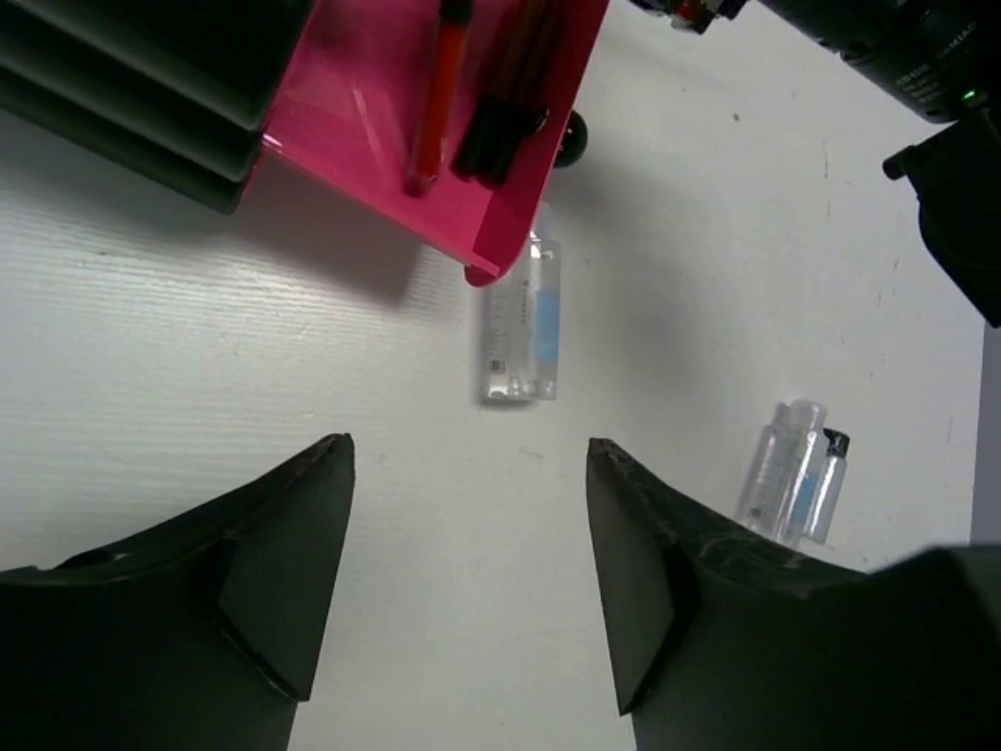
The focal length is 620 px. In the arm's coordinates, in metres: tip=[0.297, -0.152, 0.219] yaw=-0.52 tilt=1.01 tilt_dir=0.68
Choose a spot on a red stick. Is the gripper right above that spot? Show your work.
Red stick: pixel (441, 86)
Going straight down, the gripper lands at: (296, 421)
Gap right in the picture ≈ 0.036 m
Gap up in the picture ≈ 0.142 m
Picture right, in the arm's axes = (cos(yaw), sin(yaw)) = (cos(-0.52), sin(-0.52)) = (0.868, -0.497)
Picture up, in the arm's axes = (-sin(yaw), cos(yaw)) = (0.497, 0.868)
Move = gap right · picture right + gap up · picture up = 0.036 · (0.868, -0.497) + 0.142 · (0.497, 0.868) = (0.102, 0.105) m
New position = tip + move = (0.297, -0.152) + (0.102, 0.105) = (0.399, -0.047) m
Distance to move = √(0.102² + 0.105²) = 0.146 m
Lined up (within 0.02 m)? 0.146 ≥ 0.02, so no
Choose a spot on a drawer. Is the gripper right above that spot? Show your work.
Drawer: pixel (354, 108)
Going straight down, the gripper lands at: (296, 421)
Gap right in the picture ≈ 0.009 m
Gap up in the picture ≈ 0.140 m
Picture right, in the arm's axes = (cos(yaw), sin(yaw)) = (cos(-0.52), sin(-0.52)) = (0.868, -0.497)
Picture up, in the arm's axes = (-sin(yaw), cos(yaw)) = (0.497, 0.868)
Move = gap right · picture right + gap up · picture up = 0.009 · (0.868, -0.497) + 0.140 · (0.497, 0.868) = (0.077, 0.117) m
New position = tip + move = (0.297, -0.152) + (0.077, 0.117) = (0.374, -0.035) m
Distance to move = √(0.077² + 0.117²) = 0.140 m
Lined up (within 0.02 m)? 0.140 ≥ 0.02, so no
